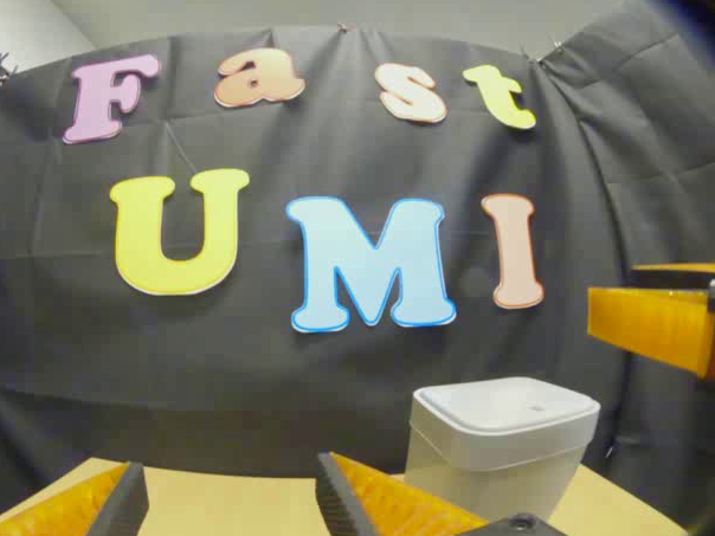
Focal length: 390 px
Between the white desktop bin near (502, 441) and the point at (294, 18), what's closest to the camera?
the white desktop bin near (502, 441)
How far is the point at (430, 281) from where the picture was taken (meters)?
about 0.946 m
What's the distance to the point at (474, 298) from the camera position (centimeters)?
about 94.5 cm
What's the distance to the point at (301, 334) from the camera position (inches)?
about 33.6 in
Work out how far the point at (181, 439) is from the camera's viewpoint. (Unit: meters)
about 0.746 m
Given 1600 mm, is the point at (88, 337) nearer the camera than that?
yes
